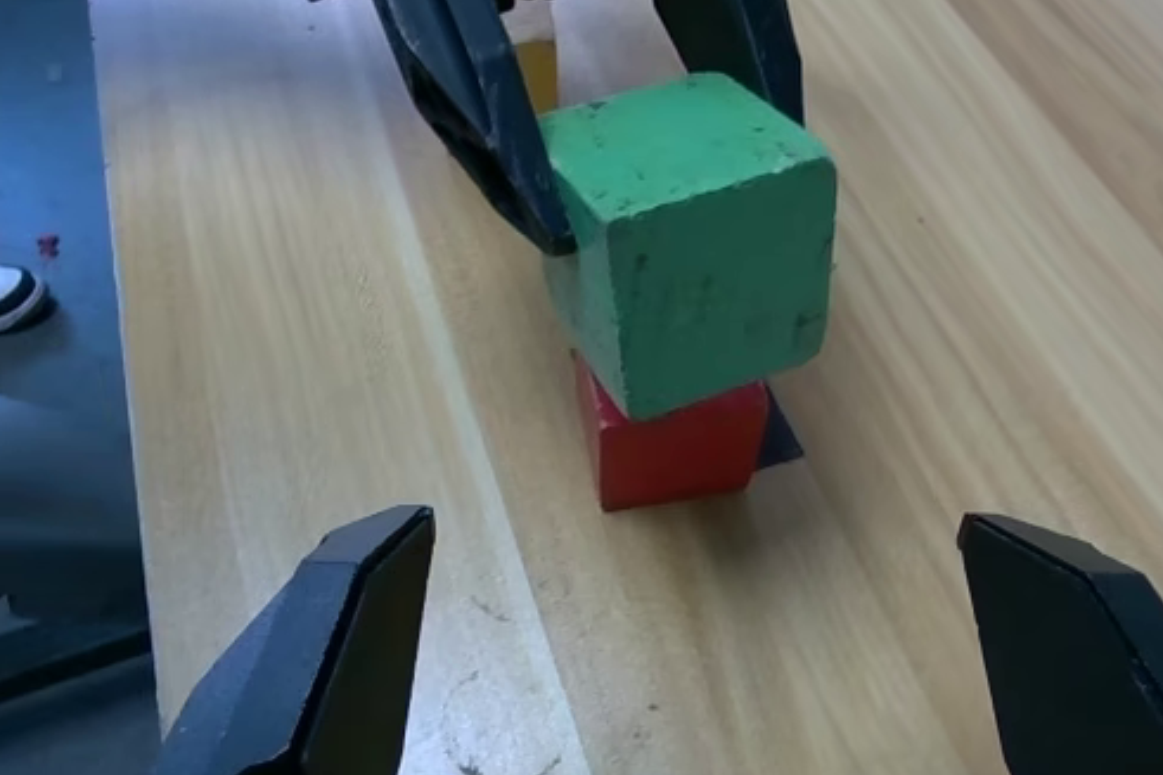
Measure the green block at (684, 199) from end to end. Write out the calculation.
True size ≈ 5.5 cm
Opposite edges: (655, 88), (734, 388)
Apparent size = √((734 − 655)² + (388 − 88)²) = 310 px
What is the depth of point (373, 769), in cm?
9.8
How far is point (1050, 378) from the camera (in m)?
0.264
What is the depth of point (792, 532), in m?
0.240
